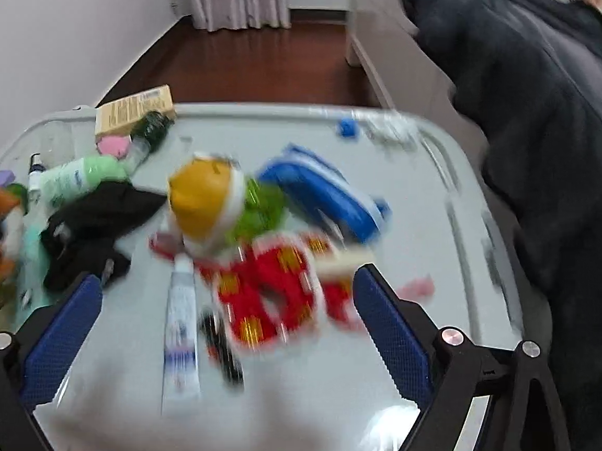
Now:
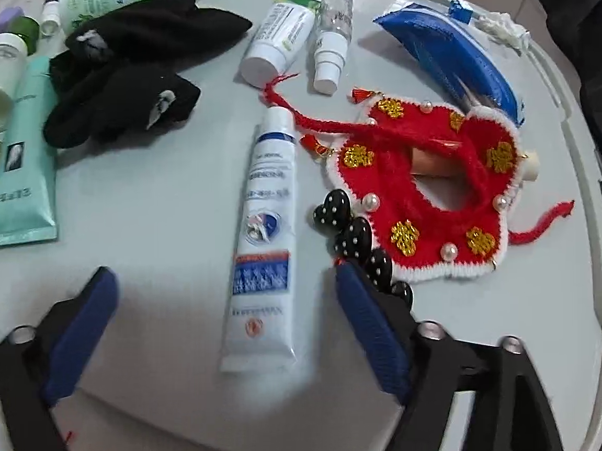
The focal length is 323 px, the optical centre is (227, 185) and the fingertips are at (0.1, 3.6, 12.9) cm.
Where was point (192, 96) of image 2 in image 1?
[126, 262]
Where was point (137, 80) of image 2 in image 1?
[94, 253]
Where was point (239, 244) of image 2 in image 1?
[166, 342]
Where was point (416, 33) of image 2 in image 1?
[281, 182]
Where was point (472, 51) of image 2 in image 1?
[326, 186]
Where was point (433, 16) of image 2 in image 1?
[298, 163]
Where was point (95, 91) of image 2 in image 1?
[70, 260]
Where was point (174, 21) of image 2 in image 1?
[111, 210]
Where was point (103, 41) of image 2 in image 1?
[69, 230]
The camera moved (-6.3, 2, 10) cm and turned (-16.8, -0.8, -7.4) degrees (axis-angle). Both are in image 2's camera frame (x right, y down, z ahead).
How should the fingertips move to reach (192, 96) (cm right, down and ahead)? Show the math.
Same point in image 1: (126, 262)
Lens distortion: too large to triangulate
Depth by eye ≈ 15.0 cm
Right of the camera = (x - centre x) · depth / focal length = (192 - 227) · 15.0 / 323 = -1.6 cm
Down from the camera = (y - centre y) · depth / focal length = (96 - 185) · 15.0 / 323 = -4.1 cm
Offset = (right, down, depth) - fingertips = (-1.6, -4.1, 15.0) - (0.1, 3.6, 12.9) = (-1.7, -7.7, 2.1) cm
Would the fingertips close on that exact spot? no
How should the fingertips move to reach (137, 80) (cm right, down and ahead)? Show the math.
Same point in image 1: (94, 253)
Lens distortion: too large to triangulate
Depth by eye ≈ 13.7 cm
Right of the camera ≈ -4.1 cm
Down from the camera ≈ -4.7 cm
Offset = (right, down, depth) - fingertips = (-4.1, -4.7, 13.7) - (0.1, 3.6, 12.9) = (-4.2, -8.3, 0.8) cm
Would the fingertips close on that exact spot? no
